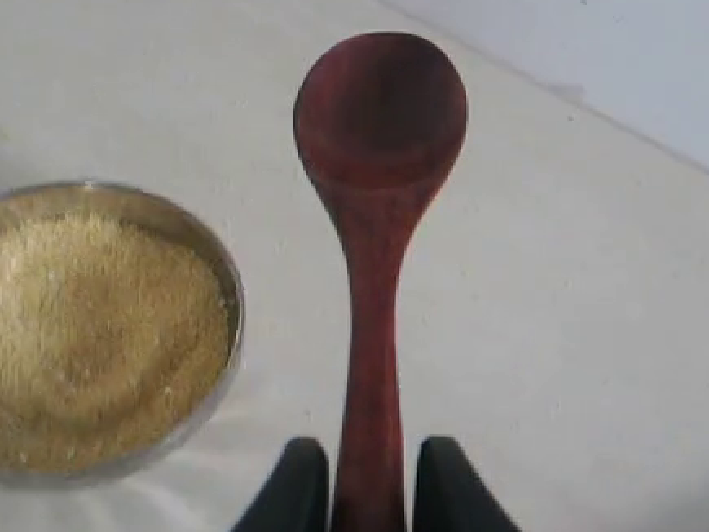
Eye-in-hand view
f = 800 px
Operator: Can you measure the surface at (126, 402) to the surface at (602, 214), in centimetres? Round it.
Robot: 29 cm
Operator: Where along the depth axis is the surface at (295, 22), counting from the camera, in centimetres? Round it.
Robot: 53 cm
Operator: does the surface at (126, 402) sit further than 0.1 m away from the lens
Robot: Yep
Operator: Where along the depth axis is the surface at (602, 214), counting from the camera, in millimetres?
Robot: 465 mm
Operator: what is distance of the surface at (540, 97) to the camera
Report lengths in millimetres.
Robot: 516 mm
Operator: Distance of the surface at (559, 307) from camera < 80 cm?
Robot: Yep
